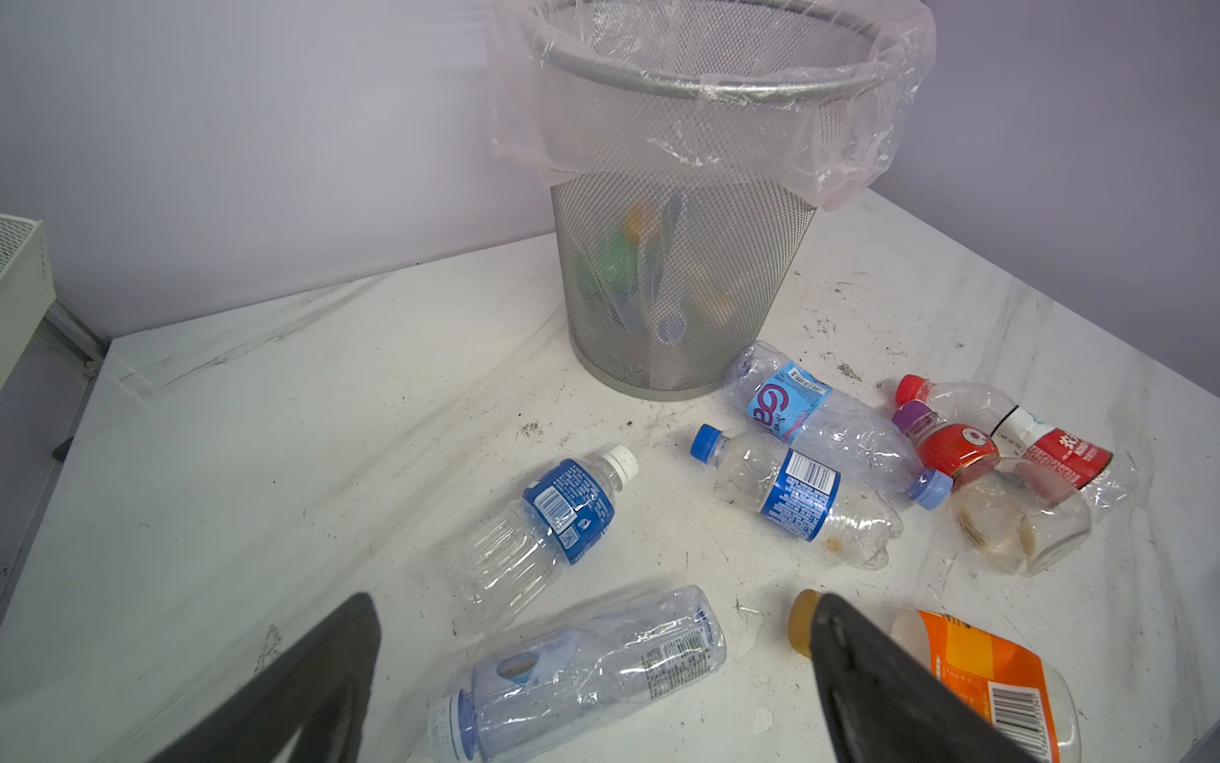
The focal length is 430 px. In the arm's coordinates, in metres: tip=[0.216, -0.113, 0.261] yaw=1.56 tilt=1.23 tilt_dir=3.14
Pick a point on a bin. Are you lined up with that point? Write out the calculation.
Bin: at (680, 264)
Spot straight below the gripper: (596, 751)
Gap right in the picture ≈ 0.064 m
Gap up in the picture ≈ 0.252 m
Picture right, in the arm's axes = (cos(yaw), sin(yaw)) = (cos(1.56), sin(1.56)) = (0.011, 1.000)
Picture up, in the arm's axes = (-sin(yaw), cos(yaw)) = (-1.000, 0.011)
Move = gap right × picture right + gap up × picture up = 0.064 × (0.011, 1.000) + 0.252 × (-1.000, 0.011) = (-0.251, 0.067) m
Target = tip + move = (0.216, -0.113) + (-0.251, 0.067) = (-0.035, -0.046) m
Length of the move = √((-0.251)² + 0.067²) = 0.260 m
Lined up (within 0.02 m)? 0.260 ≥ 0.02, so no
